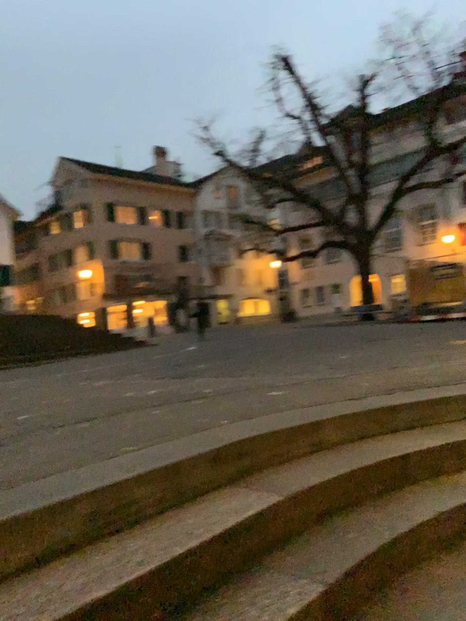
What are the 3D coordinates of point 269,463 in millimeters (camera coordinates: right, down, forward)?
(173, 738, 2396)

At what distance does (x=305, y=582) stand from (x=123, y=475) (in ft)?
2.28

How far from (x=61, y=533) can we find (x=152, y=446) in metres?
0.69

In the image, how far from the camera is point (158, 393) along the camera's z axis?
4504mm

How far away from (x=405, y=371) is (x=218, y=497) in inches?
110

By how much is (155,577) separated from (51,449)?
1.10 metres

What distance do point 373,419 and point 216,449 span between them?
1.12 m

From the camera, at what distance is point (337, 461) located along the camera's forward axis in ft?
8.00

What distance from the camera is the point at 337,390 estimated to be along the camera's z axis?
12.1ft

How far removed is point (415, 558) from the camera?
1937 millimetres

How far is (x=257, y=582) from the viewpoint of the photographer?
1663mm

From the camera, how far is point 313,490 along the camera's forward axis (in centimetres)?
210

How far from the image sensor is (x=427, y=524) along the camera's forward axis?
2033mm

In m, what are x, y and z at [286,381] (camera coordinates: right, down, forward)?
(0.48, 0.68, 4.58)

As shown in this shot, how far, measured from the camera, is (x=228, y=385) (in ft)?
15.1

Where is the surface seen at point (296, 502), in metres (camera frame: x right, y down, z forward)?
(0.25, 0.78, 2.05)

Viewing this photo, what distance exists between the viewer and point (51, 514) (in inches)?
61.9
